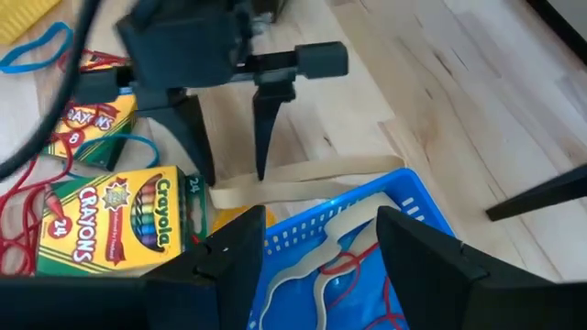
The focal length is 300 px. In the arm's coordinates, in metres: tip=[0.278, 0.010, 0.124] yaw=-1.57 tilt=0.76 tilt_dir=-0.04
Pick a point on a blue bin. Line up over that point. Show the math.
Blue bin: pixel (296, 235)
Going straight down, the gripper lands at: (300, 258)
Gap right in the picture ≈ -0.004 m
Gap up in the picture ≈ 0.014 m
Picture right, in the arm's axes = (cos(yaw), sin(yaw)) = (cos(-1.57), sin(-1.57)) = (0.001, -1.000)
Picture up, in the arm's axes = (-sin(yaw), cos(yaw)) = (1.000, 0.001)
Move = gap right * picture right + gap up * picture up = -0.004 * (0.001, -1.000) + 0.014 * (1.000, 0.001) = (0.014, 0.004) m
Goal = tip + move = (0.278, 0.010) + (0.014, 0.004) = (0.292, 0.014) m
Distance to move = sqrt(0.014^2 + 0.004^2) = 0.015 m
Lined up before the move (within 0.02 m)? 0.015 < 0.02, so yes
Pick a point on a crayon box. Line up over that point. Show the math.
Crayon box: pixel (113, 225)
Going straight down, the gripper lands at: (300, 258)
Gap right in the picture ≈ -0.139 m
Gap up in the picture ≈ 0.021 m
Picture right, in the arm's axes = (cos(yaw), sin(yaw)) = (cos(-1.57), sin(-1.57)) = (0.001, -1.000)
Picture up, in the arm's axes = (-sin(yaw), cos(yaw)) = (1.000, 0.001)
Move = gap right * picture right + gap up * picture up = -0.139 * (0.001, -1.000) + 0.021 * (1.000, 0.001) = (0.021, 0.139) m
Goal = tip + move = (0.278, 0.010) + (0.021, 0.139) = (0.299, 0.149) m
Distance to move = sqrt(0.021^2 + 0.139^2) = 0.141 m
Lined up before the move (within 0.02 m)? 0.141 >= 0.02, so no
